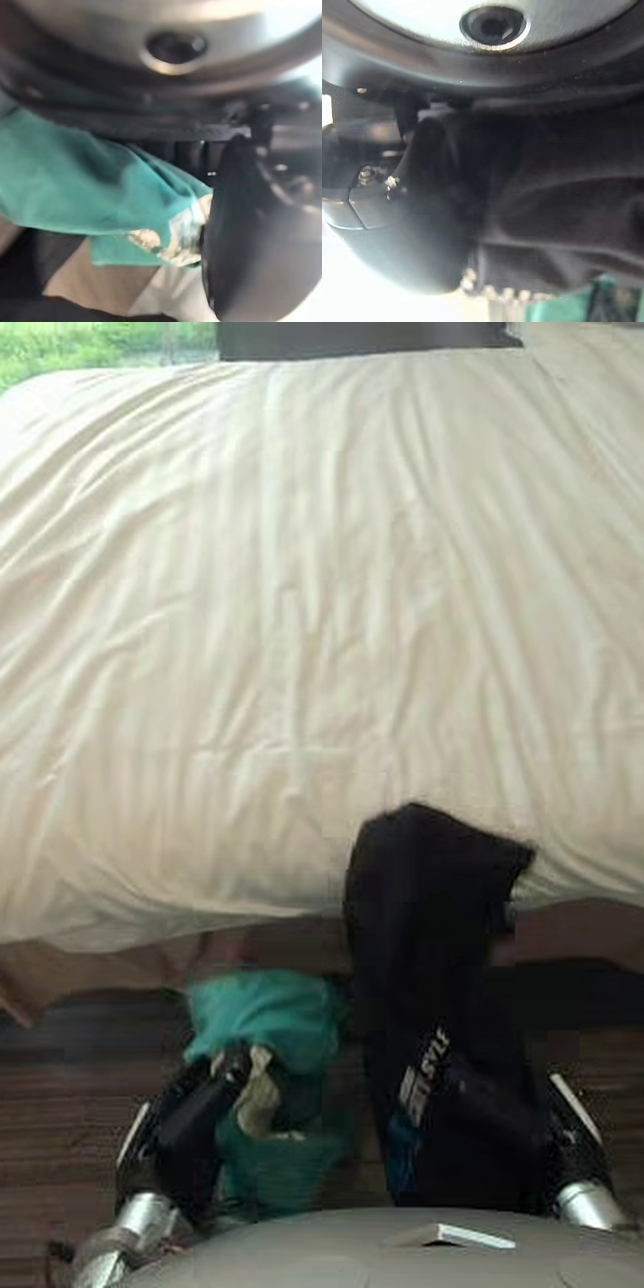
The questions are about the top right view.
Input: depth of the point at (509, 15)
(Unit: centimeters) Roughly is fine. Write numbers in words.
Output: Five centimetres
Input: Say the depth of the point at (642, 133). (Unit: centimeters) Roughly is fine. Write numbers in words.
Output: Seven centimetres
Input: What distance is the point at (365, 167) from the camera at (centimeters)? Roughly is fine. Write numbers in words.
Output: Six centimetres
Input: does the camera sit more than 2 centimetres from the point at (373, 54)
Return a boolean.
Output: True
Input: Work out how far the point at (437, 178) is from the camera's viewpoint. (Unit: centimeters) Roughly is fine. Write numbers in words.
Output: Six centimetres
Input: Distance of the point at (595, 45) from camera < 2.7 centimetres? Return a boolean.
Output: False
Input: Please compute the straight-line distance between the point at (509, 15) and the point at (365, 167). (Unit: centimeters) Roughly is fine. Write numbers in words.
Output: Six centimetres
